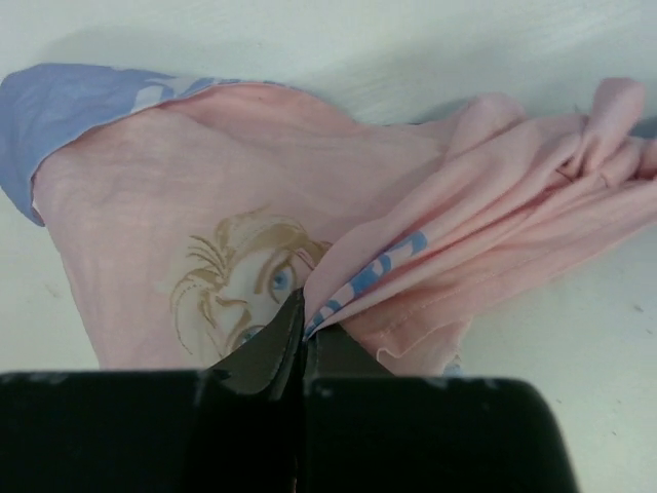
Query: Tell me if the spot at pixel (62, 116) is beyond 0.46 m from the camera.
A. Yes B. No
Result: B.
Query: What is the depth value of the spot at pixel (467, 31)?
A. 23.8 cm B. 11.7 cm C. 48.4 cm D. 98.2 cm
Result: A.
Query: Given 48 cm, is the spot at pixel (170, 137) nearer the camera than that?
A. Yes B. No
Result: A.
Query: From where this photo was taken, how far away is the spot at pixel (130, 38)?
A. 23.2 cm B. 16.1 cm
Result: A.
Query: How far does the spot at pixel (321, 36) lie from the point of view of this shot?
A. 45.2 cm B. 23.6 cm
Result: B.
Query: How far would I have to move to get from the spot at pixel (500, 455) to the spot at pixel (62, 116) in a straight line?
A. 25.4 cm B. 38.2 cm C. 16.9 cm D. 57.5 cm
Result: A.
